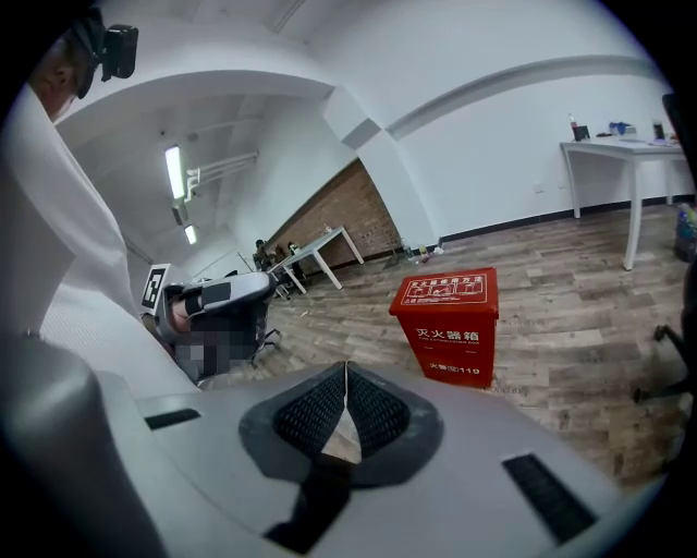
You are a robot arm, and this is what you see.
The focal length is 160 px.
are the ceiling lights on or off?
switched on
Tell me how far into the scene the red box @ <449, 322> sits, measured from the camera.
roughly 46 centimetres
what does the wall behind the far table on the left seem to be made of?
the lower part looks like it's made of brown brick.
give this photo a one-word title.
workspace
